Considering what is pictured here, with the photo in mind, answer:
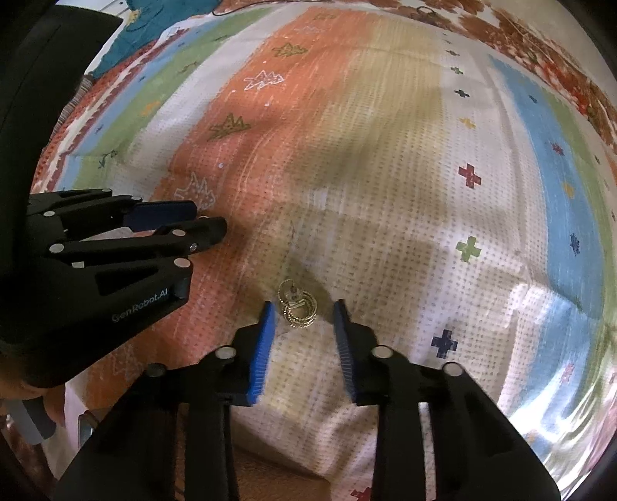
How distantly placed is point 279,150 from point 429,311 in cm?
14.2

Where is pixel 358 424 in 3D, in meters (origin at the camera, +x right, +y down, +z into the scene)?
(0.028, 0.096, 0.103)

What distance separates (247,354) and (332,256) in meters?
0.075

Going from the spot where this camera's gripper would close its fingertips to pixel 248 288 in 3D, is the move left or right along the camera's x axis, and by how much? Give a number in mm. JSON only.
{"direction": "left", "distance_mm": 36}

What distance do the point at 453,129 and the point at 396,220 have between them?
0.105 meters

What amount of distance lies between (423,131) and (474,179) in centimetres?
5.2

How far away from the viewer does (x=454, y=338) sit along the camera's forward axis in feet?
0.357

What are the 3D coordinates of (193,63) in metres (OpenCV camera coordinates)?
(-0.159, -0.263, 0.221)

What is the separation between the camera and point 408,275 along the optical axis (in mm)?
123

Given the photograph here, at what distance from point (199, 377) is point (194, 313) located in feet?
0.266

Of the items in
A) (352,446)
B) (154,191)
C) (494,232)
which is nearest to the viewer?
(352,446)

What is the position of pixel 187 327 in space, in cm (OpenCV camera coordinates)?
(-7.7, 4.8, 13.1)

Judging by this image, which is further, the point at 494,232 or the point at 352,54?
the point at 352,54

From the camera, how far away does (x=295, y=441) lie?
105 mm

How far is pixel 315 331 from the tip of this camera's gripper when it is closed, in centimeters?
0.9

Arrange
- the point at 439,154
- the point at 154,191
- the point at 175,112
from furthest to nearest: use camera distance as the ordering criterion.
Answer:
the point at 175,112, the point at 154,191, the point at 439,154

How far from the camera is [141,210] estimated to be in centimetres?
11.6

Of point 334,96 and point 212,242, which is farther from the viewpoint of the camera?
point 334,96

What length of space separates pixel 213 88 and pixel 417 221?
0.232 m

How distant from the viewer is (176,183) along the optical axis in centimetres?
16.3

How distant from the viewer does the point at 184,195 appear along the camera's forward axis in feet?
0.528

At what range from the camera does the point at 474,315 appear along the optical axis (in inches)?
4.34

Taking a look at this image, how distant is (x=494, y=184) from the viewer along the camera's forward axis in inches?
5.10

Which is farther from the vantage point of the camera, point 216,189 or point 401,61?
point 401,61

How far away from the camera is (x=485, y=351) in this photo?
4.04 inches

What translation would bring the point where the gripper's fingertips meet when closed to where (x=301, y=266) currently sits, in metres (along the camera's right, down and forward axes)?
(-0.005, -0.029, 0.006)

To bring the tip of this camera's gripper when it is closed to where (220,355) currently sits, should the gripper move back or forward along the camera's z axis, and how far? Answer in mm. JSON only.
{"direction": "back", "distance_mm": 56}
